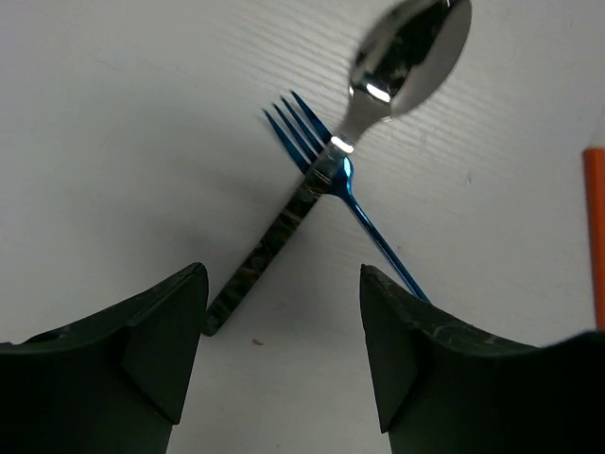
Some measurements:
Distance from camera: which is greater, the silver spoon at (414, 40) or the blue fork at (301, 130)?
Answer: the blue fork
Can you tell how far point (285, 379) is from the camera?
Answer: 23.4 centimetres
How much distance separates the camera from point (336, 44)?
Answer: 18.2 centimetres
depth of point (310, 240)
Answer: 20.9 centimetres
